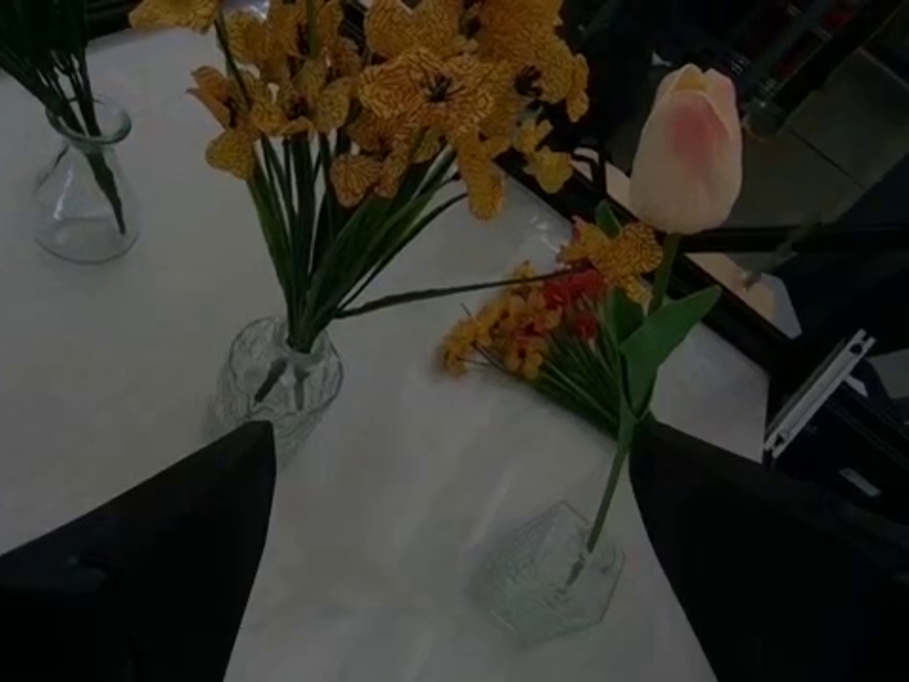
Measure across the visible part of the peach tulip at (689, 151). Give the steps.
Real size ≈ 3.5 cm
Endpoints: (641, 139), (740, 164)
Size in the image = √((740 − 641)² + (164 − 139)²) = 102 px
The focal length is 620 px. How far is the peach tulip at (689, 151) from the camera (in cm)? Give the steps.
Depth = focal length × real size ÷ size in the image = 620 × 3.5 ÷ 102 = 21.3 cm
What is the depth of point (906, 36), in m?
3.48
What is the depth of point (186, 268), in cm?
44.4
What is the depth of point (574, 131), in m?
0.65
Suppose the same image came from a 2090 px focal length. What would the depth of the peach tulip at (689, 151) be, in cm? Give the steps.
Depth = focal length × real size ÷ size in the image = 2090 × 3.5 ÷ 102 = 71.7 cm
